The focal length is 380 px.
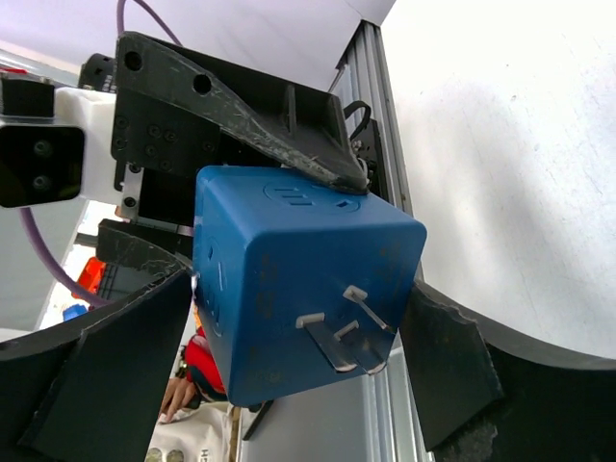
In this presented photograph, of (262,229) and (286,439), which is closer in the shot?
(262,229)

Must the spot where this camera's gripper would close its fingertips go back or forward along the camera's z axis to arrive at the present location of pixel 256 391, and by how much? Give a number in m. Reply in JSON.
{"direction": "back", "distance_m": 0.038}

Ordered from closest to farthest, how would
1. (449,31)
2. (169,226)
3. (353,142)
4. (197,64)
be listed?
(197,64), (169,226), (449,31), (353,142)

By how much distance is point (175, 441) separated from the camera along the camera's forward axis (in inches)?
52.56

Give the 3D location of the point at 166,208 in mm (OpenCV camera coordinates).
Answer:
(-81, -16, 214)

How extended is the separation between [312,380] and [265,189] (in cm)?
6.2

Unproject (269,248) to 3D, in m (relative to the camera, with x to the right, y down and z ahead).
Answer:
(-0.010, 0.003, 0.094)

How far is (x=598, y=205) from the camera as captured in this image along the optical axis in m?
0.214

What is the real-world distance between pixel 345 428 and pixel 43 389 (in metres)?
0.395

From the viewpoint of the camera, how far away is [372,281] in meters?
0.113

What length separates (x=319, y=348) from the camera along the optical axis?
0.345 ft

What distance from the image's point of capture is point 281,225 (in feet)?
0.314

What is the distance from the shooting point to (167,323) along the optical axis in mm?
125

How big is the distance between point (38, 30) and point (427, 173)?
25.91 inches

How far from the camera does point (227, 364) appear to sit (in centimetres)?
10.8

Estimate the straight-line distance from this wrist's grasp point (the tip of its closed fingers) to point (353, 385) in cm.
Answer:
30.4

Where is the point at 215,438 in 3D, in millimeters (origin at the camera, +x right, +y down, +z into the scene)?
(-339, 734, 1360)

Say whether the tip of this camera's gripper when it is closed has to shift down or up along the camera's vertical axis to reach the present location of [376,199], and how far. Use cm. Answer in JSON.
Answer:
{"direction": "up", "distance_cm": 2.9}

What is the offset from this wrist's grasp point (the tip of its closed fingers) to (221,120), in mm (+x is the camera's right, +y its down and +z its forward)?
(-29, -64, 5)

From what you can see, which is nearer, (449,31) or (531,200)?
(531,200)

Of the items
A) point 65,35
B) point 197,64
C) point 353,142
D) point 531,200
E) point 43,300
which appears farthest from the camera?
point 43,300

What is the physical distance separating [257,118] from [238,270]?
7.5cm

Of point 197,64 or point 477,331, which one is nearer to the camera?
point 477,331

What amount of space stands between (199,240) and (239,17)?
0.608m

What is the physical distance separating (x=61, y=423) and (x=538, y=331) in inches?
9.73

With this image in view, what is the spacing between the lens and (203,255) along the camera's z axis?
0.128 metres

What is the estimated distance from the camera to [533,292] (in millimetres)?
239
